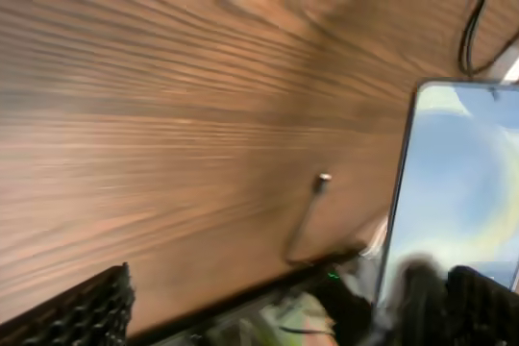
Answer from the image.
Q1. how far forward must the claw go to be level with the phone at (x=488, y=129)
Use centimetres. Number only.
A1. 8.1

Q2. Estimate how far the phone sits to the left or right of the gripper tips. Use centimetres.
A2. right by 10.7

Q3. In the camera on the hand, the phone is how much up or down from the gripper center line? Use centimetres.
A3. up by 2.3

